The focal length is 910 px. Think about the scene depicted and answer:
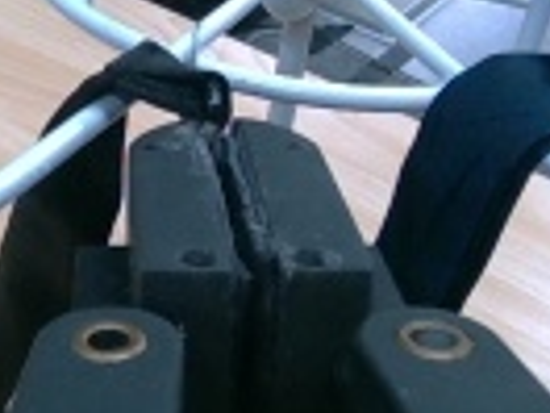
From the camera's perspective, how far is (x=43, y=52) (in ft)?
1.575

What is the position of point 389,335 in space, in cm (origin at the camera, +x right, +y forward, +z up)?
(0.9, 7.5, -1.0)

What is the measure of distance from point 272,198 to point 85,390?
1.31 inches

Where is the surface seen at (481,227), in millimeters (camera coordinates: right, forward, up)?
(23, 107, -2)

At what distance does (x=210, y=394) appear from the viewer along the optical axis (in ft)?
0.269

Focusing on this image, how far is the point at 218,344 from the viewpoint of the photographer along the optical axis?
81mm

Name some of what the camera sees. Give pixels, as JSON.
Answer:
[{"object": "thin black strap", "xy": [147, 81]}]

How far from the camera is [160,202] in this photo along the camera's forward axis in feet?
0.297

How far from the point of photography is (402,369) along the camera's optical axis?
7.1 centimetres

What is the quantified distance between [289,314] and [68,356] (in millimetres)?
21

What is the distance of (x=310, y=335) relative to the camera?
0.081m

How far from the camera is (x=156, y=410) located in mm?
63

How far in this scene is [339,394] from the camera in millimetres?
82
